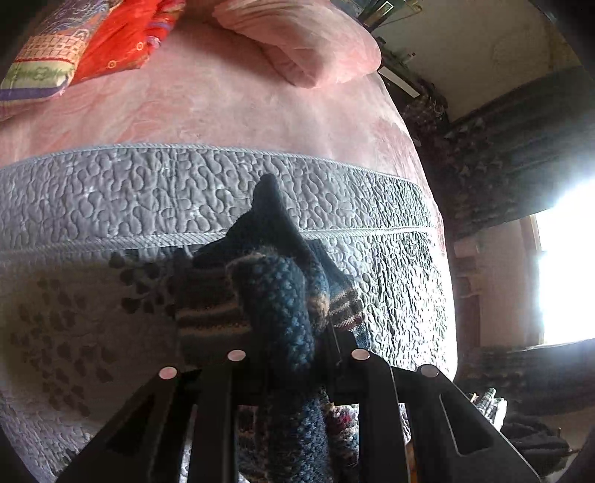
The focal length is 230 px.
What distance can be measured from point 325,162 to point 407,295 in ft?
1.205

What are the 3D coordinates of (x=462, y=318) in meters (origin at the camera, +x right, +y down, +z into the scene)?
(1.791, 0.702, 1.919)

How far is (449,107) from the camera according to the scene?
1.544m

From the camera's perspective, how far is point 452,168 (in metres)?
1.850

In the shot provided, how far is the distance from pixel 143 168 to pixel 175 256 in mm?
145

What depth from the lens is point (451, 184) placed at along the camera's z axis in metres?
1.897

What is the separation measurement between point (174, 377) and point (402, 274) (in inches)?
21.12

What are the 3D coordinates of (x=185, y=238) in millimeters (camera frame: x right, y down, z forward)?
(-151, -20, 282)

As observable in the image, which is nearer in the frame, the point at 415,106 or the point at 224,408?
the point at 224,408

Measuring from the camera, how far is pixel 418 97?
1263mm

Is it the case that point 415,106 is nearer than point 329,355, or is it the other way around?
point 329,355

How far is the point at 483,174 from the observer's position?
156.3 cm

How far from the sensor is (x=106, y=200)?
0.746 ft

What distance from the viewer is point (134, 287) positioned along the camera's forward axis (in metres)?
0.231

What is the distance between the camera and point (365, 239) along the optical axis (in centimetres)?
45.9

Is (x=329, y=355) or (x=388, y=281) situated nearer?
(x=329, y=355)

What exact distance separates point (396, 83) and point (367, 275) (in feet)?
4.727

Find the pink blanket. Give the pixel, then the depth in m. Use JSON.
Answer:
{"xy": [223, 111], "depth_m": 0.350}
